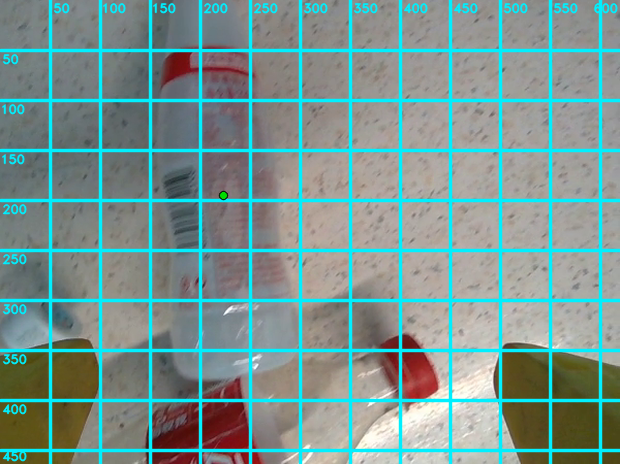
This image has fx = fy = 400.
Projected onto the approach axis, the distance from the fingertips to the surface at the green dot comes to 8.1cm.
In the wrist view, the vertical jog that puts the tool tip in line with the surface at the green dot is 0.6cm up.
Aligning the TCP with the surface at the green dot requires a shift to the left.
